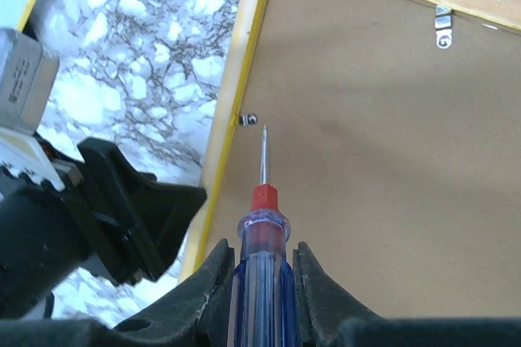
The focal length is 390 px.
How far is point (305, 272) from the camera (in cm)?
10.6
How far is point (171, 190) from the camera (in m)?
0.270
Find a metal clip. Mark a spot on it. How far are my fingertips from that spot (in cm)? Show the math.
Where the fingertips would meet: pixel (272, 251), depth ≈ 14.9 cm
Metal clip: pixel (444, 12), depth ≈ 20.1 cm
Ahead = object depth - fingertip depth = 20.1 - 14.9 = 5.2 cm
Right of the fingertips ≈ 8.8 cm
Down from the fingertips ≈ -11.8 cm
Straight-line distance = √(ahead² + right² + down²) = √(5.2² + 8.8² + (-11.8)²) = 15.6 cm
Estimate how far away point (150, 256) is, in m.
0.245
